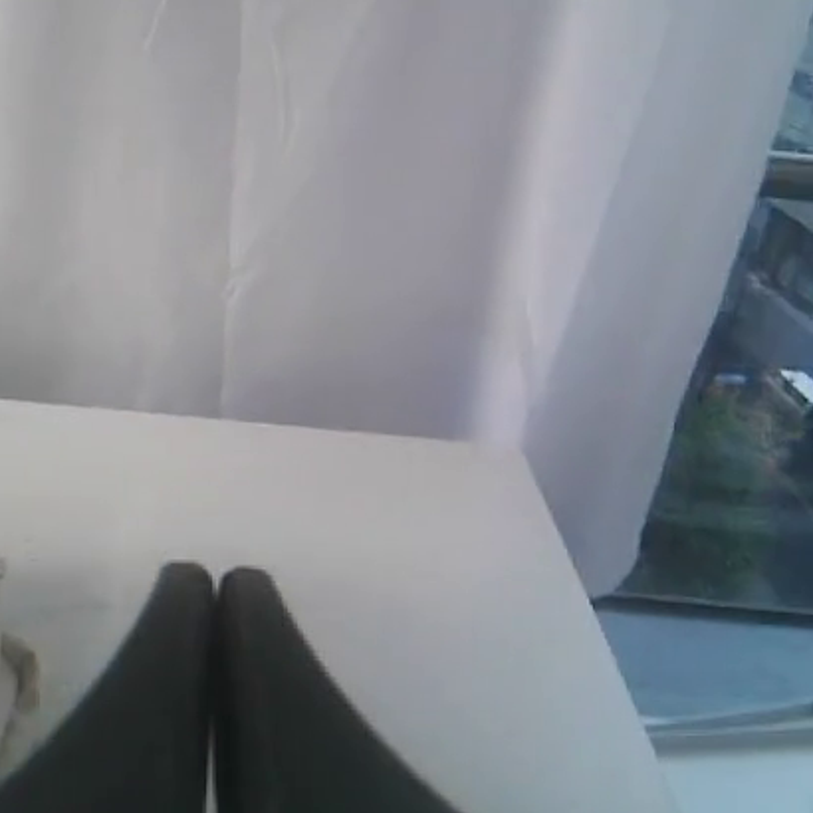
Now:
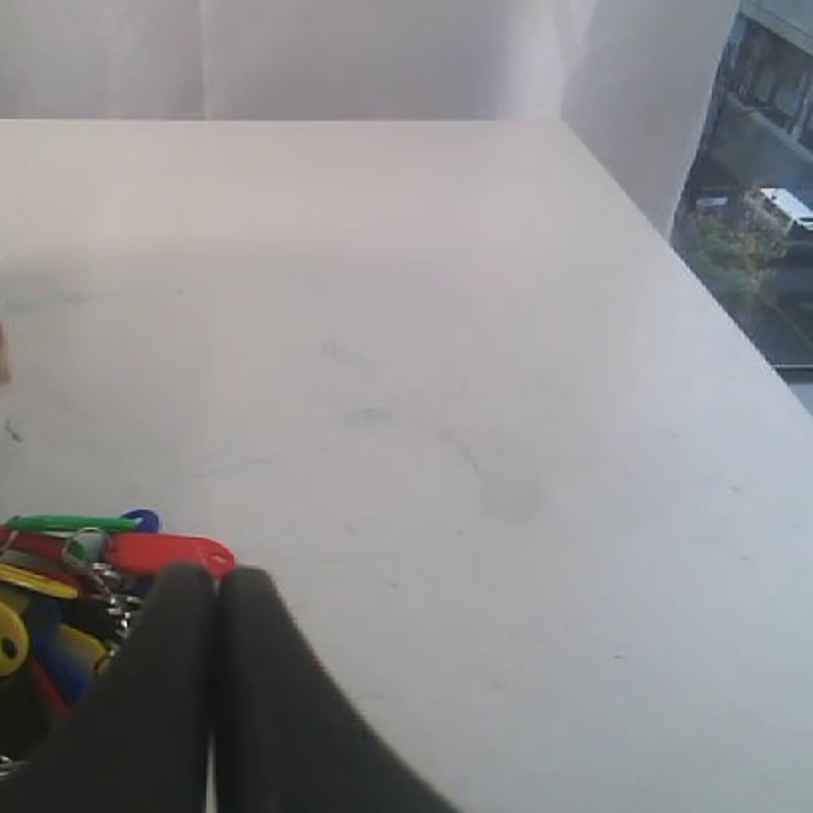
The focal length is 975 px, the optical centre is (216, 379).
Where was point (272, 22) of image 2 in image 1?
[284, 339]
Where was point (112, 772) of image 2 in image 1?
on the gripper
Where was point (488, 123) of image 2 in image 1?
[456, 447]
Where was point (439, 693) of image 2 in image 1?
out of view
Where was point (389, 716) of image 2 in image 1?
out of view
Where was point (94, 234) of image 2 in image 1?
[117, 542]
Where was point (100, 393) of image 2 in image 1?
hidden
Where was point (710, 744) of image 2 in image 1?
out of view
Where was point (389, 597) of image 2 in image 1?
out of view
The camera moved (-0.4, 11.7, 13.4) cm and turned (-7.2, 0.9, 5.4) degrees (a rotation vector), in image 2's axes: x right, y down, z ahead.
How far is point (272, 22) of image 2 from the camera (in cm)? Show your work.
Same point in image 1: (284, 339)
Lens distortion: small
Without the rotation = (284, 339) rotated by (7.2, -0.9, -5.4) degrees = (260, 210)
Disparity in y = 210 - 22 = 188 px
Pixels from centre = 210 - 379 = -169 px
Depth = (focal length · move down - pixels from centre · move ahead) / disparity = (975 · 11.7 - (-169) · 13.4) / 188 = (11407.5 - (-2264.6)) / 188 = 13672.1 / 188 = 72.7 cm
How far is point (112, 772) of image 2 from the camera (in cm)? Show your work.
Same point in image 1: it moves with the camera, so can't triangulate
Estimated depth ≈ 7.3 cm
